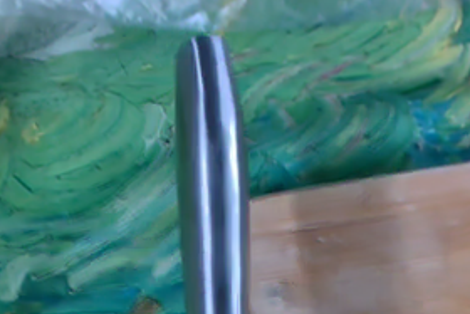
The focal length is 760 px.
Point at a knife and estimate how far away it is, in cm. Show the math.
Pixel: (214, 168)
Edge pixels: (182, 257), (248, 256)
Apparent size = sqrt((248 - 182)**2 + (257 - 256)**2) = 66 px
True size ~ 2.2 cm
Distance = focal length * true size / apparent size = 760 * 2.2 / 66 = 25.3 cm
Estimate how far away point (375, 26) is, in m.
0.35
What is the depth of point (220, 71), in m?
0.26
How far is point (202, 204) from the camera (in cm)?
24.5
